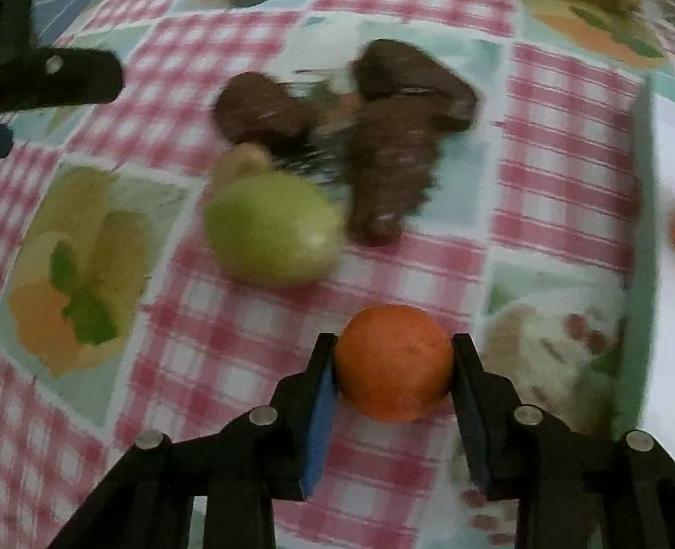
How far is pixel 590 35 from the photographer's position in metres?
0.16

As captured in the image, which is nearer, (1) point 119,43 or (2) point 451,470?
(2) point 451,470

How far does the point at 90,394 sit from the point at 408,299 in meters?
0.14

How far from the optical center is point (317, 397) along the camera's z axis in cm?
8.6

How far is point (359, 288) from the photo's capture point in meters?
0.14

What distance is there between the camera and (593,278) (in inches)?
4.90

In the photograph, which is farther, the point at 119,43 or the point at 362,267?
the point at 119,43

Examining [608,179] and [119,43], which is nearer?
[608,179]

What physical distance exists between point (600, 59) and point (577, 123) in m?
0.06

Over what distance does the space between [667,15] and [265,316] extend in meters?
0.39

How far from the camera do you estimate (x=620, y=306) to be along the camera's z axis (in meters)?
0.12

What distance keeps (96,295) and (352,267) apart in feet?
0.39

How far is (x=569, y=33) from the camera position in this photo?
0.530 feet

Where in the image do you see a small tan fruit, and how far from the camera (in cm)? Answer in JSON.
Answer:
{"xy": [243, 159], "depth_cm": 13.9}

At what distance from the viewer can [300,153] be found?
0.521 ft

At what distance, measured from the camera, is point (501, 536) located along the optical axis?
102 millimetres

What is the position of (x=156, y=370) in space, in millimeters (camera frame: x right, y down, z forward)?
(-73, 39, 137)

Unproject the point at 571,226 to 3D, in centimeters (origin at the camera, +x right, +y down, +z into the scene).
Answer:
(9.4, -1.9, 13.3)

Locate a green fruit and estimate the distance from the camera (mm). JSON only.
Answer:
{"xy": [273, 229], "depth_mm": 114}
